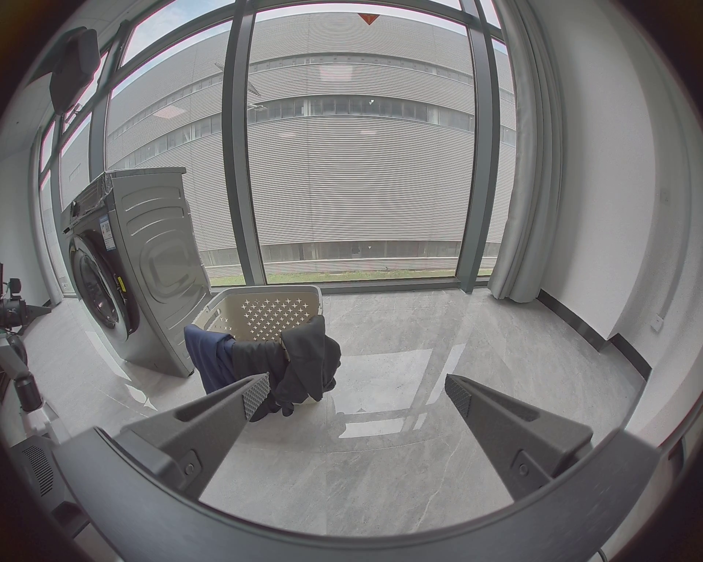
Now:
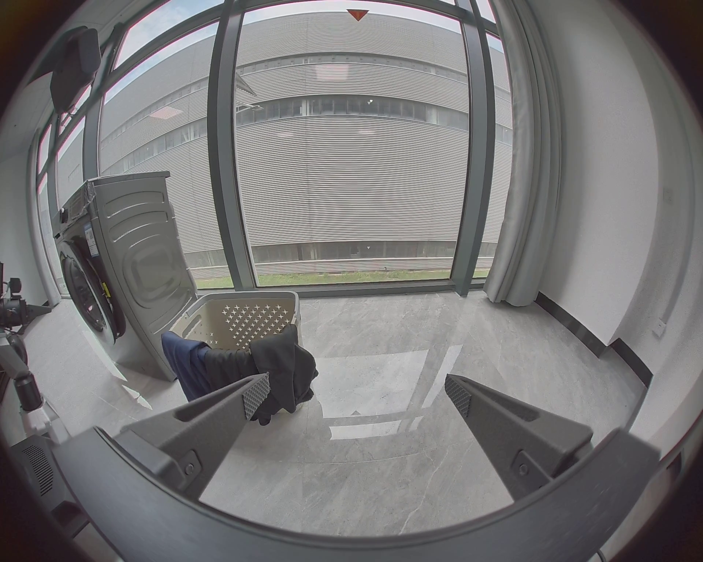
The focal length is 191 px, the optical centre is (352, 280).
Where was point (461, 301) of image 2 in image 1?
[466, 298]
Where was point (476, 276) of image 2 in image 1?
[480, 274]
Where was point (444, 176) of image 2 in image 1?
[446, 176]
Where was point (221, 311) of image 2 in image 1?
[240, 306]
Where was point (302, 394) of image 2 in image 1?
[327, 384]
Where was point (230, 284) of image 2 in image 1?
[239, 282]
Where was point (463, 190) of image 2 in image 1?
[467, 190]
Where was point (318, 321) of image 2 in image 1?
[330, 316]
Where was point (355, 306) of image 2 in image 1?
[365, 302]
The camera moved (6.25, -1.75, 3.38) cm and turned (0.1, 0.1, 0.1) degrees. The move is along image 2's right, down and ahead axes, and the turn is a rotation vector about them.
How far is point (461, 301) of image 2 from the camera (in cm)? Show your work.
Same point in image 1: (466, 298)
Lens distortion: too large to triangulate
Depth ≈ 117.0 cm
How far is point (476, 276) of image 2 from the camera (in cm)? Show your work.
Same point in image 1: (480, 274)
Lens distortion: too large to triangulate
Depth ≈ 129.6 cm
